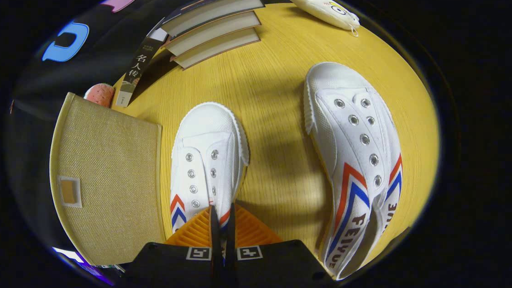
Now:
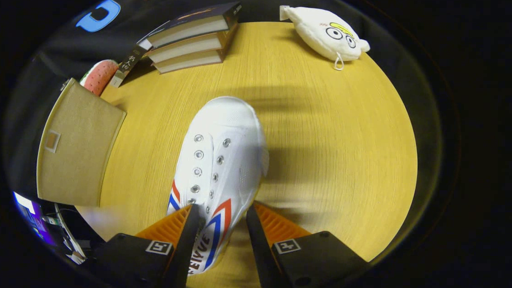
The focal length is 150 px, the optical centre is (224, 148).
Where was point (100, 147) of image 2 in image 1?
[145, 178]
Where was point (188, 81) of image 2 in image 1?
[235, 64]
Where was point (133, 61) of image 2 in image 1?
[144, 63]
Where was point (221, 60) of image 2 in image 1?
[258, 38]
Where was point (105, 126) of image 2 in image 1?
[141, 148]
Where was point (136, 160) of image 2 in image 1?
hidden
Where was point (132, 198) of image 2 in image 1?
hidden
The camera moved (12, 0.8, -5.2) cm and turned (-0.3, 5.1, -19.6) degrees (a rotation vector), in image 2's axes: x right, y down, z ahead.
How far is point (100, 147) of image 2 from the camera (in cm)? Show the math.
Match in image 1: (145, 178)
Lens distortion: too large to triangulate
Depth by eye ≈ 24.0 cm
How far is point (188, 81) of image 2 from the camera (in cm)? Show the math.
Match in image 1: (235, 64)
Lens distortion: too large to triangulate
Depth by eye ≈ 25.9 cm
